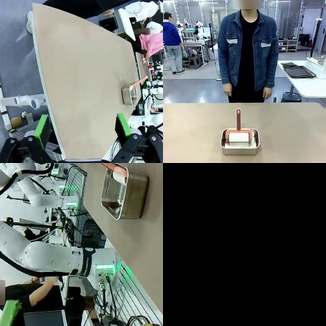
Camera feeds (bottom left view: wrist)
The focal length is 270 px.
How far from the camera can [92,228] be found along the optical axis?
2355 millimetres

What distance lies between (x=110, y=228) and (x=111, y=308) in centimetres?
47.5

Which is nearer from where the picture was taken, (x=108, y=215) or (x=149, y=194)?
(x=149, y=194)

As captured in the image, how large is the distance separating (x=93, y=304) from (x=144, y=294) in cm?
62.8

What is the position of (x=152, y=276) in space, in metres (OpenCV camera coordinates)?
(0.147, 0.068, 0.555)

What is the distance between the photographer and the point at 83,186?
2.245 meters

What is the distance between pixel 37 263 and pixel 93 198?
33.8 cm

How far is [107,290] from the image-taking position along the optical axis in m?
1.186

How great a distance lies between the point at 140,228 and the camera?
2.055 ft

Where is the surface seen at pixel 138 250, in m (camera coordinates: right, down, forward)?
(0.133, 0.014, 0.630)

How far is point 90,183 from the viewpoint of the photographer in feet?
3.797

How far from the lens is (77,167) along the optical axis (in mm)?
2667

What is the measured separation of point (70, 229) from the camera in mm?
2428

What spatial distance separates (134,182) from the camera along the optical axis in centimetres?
57.9

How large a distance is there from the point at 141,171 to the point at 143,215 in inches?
4.54

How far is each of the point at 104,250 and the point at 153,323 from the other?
1.529ft

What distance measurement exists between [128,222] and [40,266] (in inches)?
18.94

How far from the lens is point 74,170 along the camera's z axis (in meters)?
2.755

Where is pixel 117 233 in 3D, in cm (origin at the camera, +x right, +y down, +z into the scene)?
(10.3, -3.0, 77.5)
